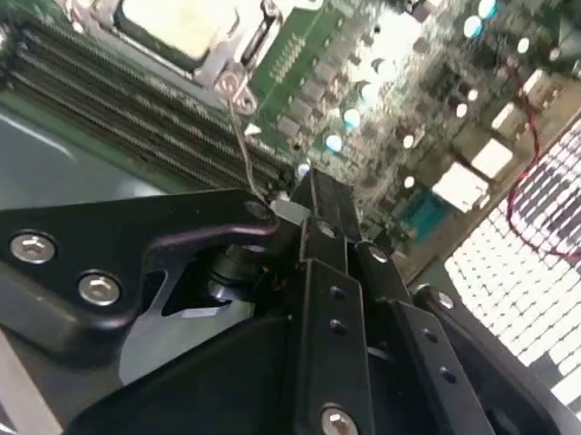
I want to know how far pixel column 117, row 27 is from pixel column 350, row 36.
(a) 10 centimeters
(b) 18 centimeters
(a) 10 centimeters
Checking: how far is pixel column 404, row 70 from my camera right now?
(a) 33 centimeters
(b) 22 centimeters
(b) 22 centimeters
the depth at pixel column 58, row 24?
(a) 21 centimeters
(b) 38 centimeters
(a) 21 centimeters
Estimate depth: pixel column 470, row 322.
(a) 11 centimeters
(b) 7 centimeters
(a) 11 centimeters
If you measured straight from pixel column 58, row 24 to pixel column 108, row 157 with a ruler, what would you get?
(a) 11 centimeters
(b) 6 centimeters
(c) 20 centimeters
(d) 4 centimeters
(b) 6 centimeters
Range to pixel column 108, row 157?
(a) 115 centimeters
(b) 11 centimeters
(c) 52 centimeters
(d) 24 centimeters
(d) 24 centimeters
